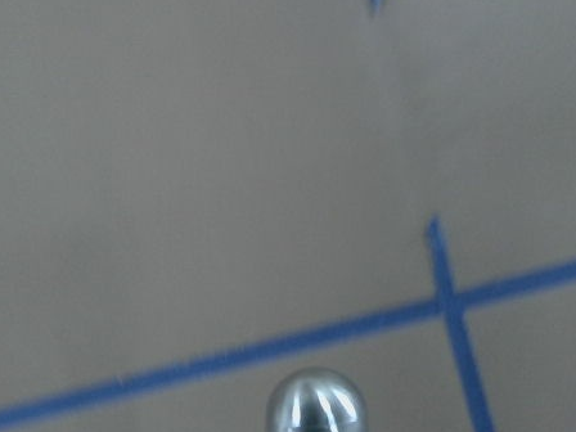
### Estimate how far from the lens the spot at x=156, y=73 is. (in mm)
Around 381 mm.

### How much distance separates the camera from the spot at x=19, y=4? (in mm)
Around 403 mm.

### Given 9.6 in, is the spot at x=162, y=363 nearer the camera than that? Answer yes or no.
No.

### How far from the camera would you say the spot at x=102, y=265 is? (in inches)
Around 14.2 in.

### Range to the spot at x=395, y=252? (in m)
Around 0.341 m.

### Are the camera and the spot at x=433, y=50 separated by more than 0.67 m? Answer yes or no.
No.

